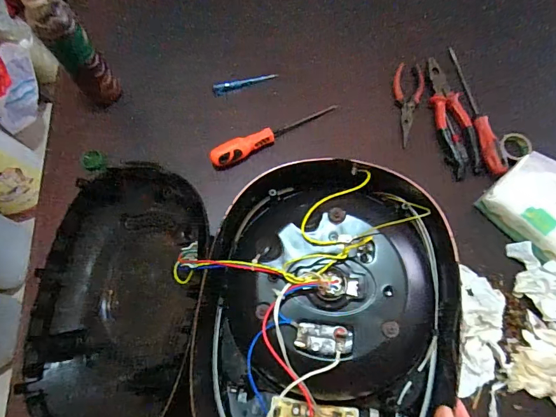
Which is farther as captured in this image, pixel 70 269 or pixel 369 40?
pixel 369 40

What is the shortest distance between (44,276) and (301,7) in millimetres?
597

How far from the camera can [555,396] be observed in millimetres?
497

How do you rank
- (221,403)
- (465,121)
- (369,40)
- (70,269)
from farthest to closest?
(369,40) > (465,121) > (70,269) > (221,403)

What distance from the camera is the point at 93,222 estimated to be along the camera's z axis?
56.7 cm

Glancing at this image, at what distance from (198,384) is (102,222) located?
26.2 centimetres

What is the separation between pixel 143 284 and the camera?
1.825 feet

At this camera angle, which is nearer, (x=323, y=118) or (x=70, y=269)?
(x=70, y=269)

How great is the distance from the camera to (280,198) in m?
0.536

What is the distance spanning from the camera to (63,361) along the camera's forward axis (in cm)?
52.7

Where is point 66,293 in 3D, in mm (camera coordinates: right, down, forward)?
(-293, 118, 549)

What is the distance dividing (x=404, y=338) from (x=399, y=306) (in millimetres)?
100

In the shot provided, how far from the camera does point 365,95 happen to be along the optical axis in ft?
2.237

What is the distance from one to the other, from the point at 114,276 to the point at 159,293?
0.238ft

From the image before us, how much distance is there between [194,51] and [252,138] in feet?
0.686

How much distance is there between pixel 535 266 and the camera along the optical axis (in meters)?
0.549

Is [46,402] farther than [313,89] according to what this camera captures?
No

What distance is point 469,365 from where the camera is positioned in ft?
1.694

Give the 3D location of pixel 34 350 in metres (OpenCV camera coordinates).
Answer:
(-0.321, 0.187, 0.521)

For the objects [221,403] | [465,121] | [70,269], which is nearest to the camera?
[221,403]

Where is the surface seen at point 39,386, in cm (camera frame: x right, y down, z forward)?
(-30.4, 22.7, 50.6)

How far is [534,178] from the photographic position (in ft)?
1.744

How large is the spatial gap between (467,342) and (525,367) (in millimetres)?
72
